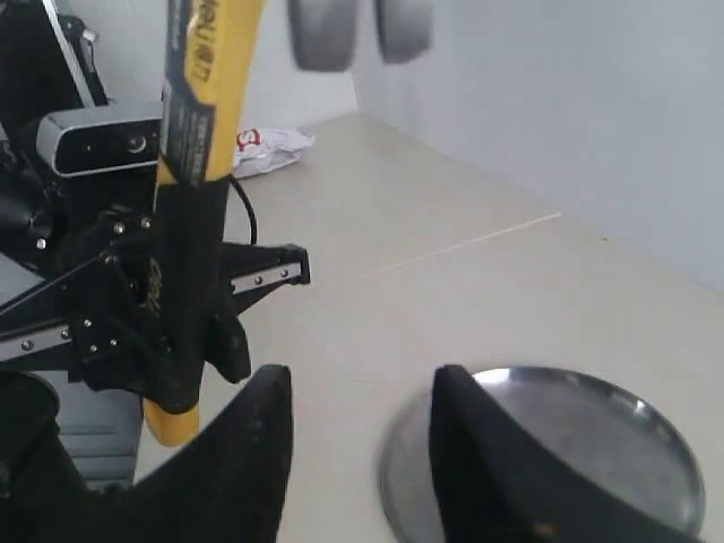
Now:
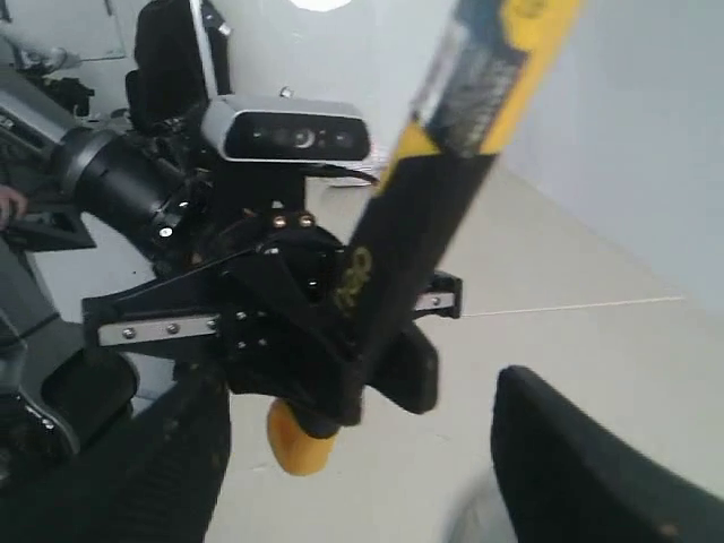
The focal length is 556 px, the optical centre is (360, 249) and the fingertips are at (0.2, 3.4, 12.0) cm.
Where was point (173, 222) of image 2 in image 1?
[45, 233]
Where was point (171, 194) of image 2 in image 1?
[38, 204]
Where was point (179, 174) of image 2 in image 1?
[40, 186]
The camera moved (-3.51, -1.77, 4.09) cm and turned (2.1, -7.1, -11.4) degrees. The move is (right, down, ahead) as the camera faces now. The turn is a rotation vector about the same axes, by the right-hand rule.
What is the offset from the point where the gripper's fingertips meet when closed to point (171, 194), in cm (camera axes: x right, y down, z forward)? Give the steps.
Match in image 1: (38, 204)
Lens distortion: small, but the point shifts too little to triangulate reliably
Estimated depth ≈ 34.3 cm
Right of the camera = (x - centre x) × depth / focal length = (171 - 360) × 34.3 / 556 = -11.7 cm
Down from the camera = (y - centre y) × depth / focal length = (194 - 249) × 34.3 / 556 = -3.4 cm
From the fingertips = (right, down, depth) - fingertips = (-11.7, -3.4, 34.3) - (0.2, 3.4, 12.0) = (-11.9, -6.8, 22.3) cm
Between the fingers? no
